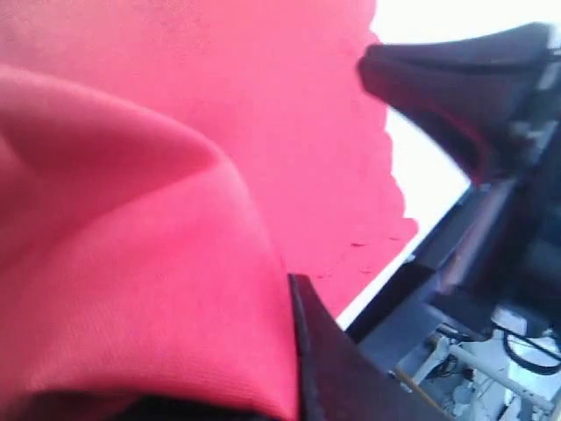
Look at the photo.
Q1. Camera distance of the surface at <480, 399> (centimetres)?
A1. 207.9

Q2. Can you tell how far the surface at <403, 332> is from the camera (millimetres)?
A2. 450

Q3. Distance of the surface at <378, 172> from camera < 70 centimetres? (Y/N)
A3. Y

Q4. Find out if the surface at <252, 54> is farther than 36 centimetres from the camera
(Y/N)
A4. N

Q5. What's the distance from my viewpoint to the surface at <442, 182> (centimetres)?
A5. 38.8

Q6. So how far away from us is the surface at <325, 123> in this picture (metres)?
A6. 0.256

